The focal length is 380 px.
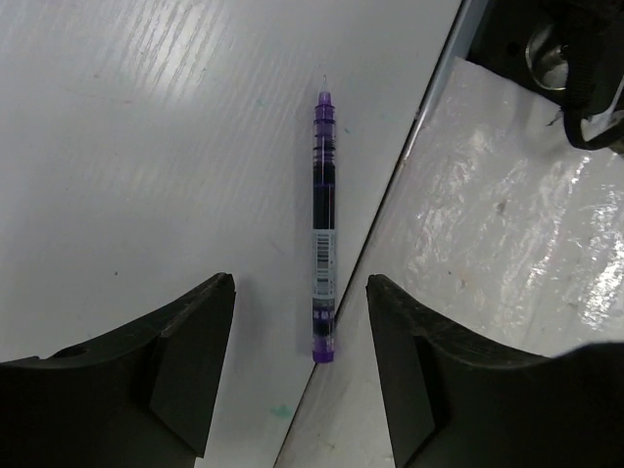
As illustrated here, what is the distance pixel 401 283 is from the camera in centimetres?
17.2

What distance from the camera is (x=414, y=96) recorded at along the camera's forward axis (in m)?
0.17

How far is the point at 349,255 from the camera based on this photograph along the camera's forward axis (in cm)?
17.0

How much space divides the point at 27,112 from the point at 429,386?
0.578ft

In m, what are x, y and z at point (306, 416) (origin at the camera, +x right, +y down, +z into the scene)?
(-0.003, 0.082, 0.171)

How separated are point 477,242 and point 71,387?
0.17 metres

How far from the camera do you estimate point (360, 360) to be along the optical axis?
172mm

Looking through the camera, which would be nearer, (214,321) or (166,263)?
(214,321)

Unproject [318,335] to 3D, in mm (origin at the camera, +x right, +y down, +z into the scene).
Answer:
(3, 43, 164)

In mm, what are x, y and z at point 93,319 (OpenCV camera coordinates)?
(-91, 36, 159)

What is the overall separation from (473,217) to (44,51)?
7.59 inches

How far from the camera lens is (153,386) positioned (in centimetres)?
7.7

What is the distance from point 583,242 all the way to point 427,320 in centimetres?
13.6

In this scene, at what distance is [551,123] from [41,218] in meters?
0.23

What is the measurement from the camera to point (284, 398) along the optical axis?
0.17m

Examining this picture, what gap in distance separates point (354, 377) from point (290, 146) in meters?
0.11

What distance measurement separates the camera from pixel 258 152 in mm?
163

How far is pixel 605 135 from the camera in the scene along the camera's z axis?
170 mm

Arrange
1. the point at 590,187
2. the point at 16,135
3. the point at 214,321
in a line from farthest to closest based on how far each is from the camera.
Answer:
1. the point at 590,187
2. the point at 16,135
3. the point at 214,321

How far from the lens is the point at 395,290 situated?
0.12 m

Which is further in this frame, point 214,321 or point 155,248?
point 155,248

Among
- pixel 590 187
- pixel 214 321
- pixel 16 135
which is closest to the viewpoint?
pixel 214 321
